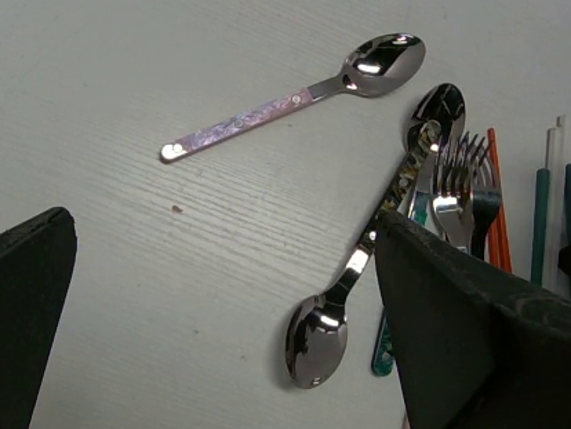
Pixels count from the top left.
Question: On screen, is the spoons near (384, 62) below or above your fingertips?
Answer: above

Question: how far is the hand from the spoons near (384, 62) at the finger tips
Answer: about 28 cm

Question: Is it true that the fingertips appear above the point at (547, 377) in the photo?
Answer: yes

